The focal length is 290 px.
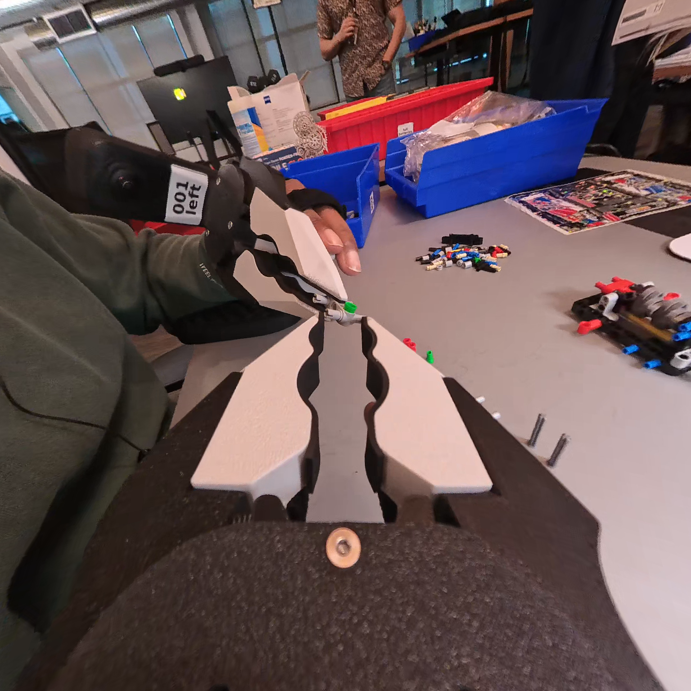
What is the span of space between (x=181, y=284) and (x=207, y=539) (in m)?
0.356

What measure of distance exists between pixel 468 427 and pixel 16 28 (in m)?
7.575

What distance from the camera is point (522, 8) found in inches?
90.61

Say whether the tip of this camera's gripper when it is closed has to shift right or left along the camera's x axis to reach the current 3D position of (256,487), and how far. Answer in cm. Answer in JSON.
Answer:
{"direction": "left", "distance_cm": 1.9}

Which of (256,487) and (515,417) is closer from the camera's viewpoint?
(256,487)

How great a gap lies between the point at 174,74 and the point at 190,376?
5.693 meters

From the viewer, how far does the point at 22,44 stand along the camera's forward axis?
4.198 metres

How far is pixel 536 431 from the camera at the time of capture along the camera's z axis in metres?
0.178

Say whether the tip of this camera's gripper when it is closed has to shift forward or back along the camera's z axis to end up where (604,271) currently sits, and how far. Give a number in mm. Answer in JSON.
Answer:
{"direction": "forward", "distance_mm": 146}

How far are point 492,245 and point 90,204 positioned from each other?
397 millimetres

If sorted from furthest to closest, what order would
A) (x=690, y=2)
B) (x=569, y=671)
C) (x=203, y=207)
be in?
(x=690, y=2) → (x=203, y=207) → (x=569, y=671)

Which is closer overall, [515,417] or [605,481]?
[605,481]

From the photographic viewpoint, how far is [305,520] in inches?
7.24

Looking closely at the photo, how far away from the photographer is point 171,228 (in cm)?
83.7

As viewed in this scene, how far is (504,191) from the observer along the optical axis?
49.6 centimetres

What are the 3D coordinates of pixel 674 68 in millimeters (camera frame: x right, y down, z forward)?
(1340, -1128, 1181)

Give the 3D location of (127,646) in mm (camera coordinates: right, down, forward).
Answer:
(-30, 41, 40)

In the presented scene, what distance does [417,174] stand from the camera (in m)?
0.539

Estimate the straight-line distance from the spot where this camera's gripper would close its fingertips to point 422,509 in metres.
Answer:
0.107

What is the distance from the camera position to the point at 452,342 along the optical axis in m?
0.272

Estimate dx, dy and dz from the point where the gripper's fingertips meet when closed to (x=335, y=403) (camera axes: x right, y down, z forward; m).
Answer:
(-0.008, 0.064, 0.096)

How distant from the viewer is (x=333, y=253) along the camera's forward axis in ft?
0.594

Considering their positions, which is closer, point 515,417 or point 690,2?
point 515,417

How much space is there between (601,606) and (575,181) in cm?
63.6

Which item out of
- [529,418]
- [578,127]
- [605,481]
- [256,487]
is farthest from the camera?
[578,127]

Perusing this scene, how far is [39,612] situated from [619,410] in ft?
1.179

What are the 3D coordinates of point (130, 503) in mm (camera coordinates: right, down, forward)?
(-44, 32, 59)
